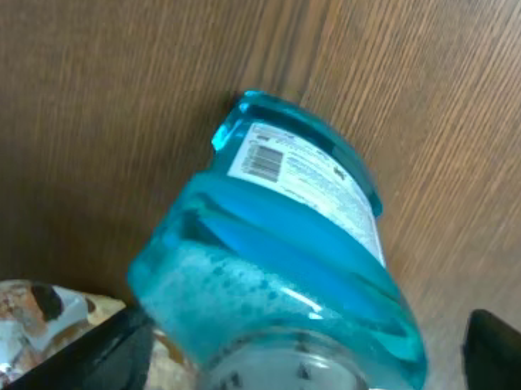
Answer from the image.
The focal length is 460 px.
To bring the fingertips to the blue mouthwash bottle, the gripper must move 9 millimetres left, 8 millimetres up and 5 millimetres forward.
